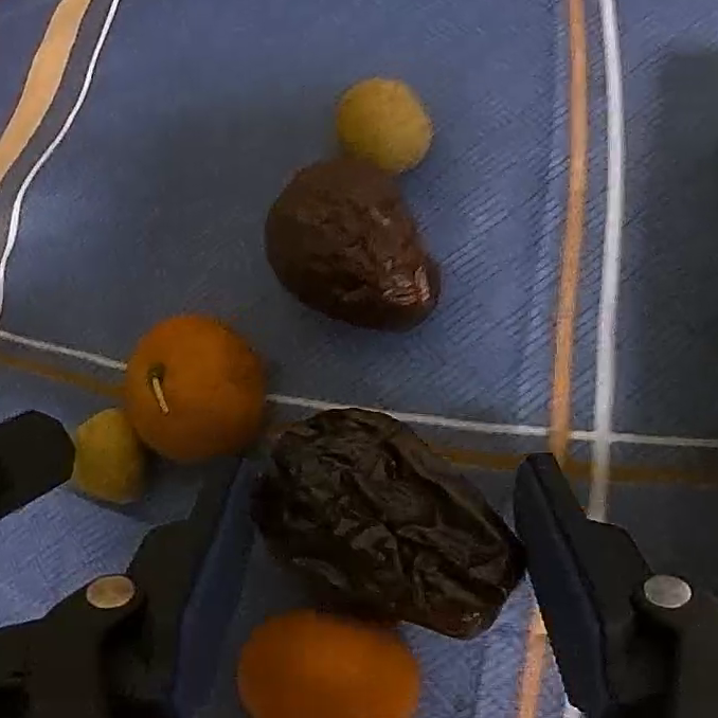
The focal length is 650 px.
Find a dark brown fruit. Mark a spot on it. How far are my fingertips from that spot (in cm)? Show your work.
Where the fingertips would meet: at (385, 480), depth ≈ 12.9 cm
Dark brown fruit: at (344, 250), depth ≈ 14.1 cm
Ahead = object depth − fingertip depth = 14.1 − 12.9 = 1.2 cm
Right of the fingertips ≈ -0.9 cm
Down from the fingertips ≈ -4.8 cm
Straight-line distance = √(ahead² + right² + down²) = √(1.2² + (-0.9)² + (-4.8)²) = 5.0 cm
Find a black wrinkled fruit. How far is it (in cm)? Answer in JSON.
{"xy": [362, 508], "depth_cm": 11.4}
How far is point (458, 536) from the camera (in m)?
0.110
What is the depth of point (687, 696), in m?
0.056
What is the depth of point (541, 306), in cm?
14.6
